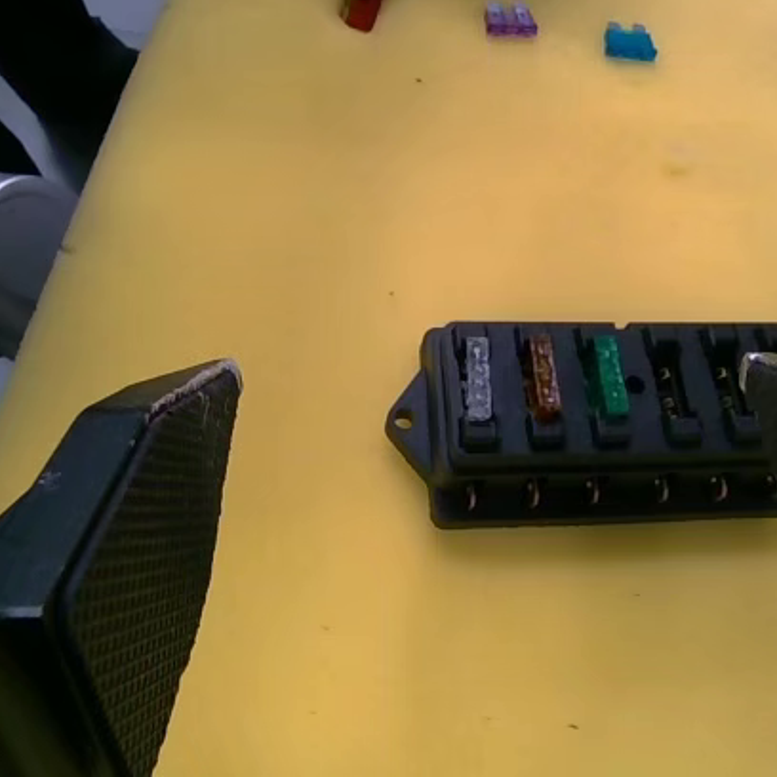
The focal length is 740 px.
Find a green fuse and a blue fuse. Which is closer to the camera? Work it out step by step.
Green fuse: pixel (610, 387), depth ≈ 16.9 cm
Blue fuse: pixel (623, 42), depth ≈ 27.2 cm
Depths: 16.9 < 27.2
Closer to the camera: green fuse
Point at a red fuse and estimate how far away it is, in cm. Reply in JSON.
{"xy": [543, 372], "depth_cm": 16.9}
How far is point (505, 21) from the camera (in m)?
0.27
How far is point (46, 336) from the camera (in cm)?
19.9
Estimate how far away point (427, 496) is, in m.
0.19
